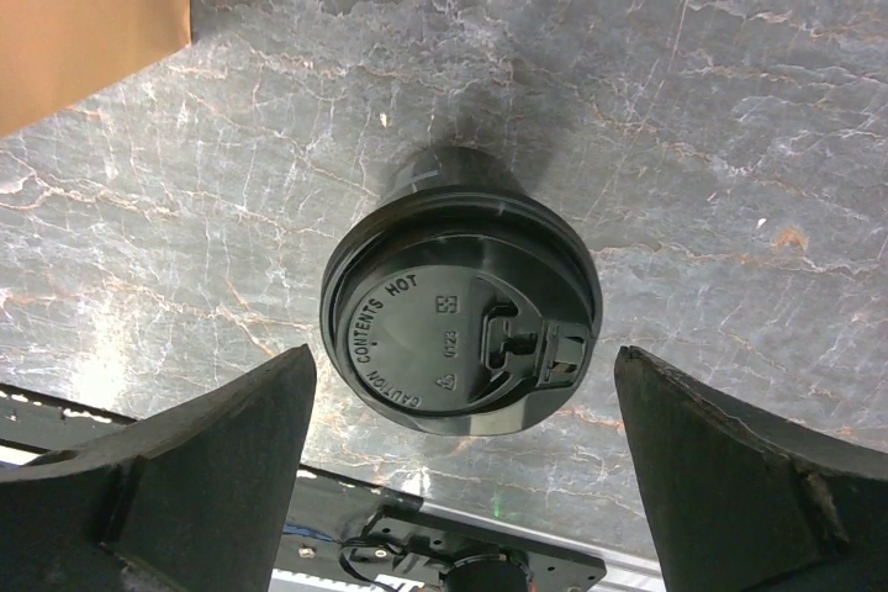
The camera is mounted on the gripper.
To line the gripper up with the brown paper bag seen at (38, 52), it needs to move 0.10 meters left.
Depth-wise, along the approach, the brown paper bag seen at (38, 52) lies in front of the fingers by 0.04 meters.
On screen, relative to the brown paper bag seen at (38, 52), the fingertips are lower.
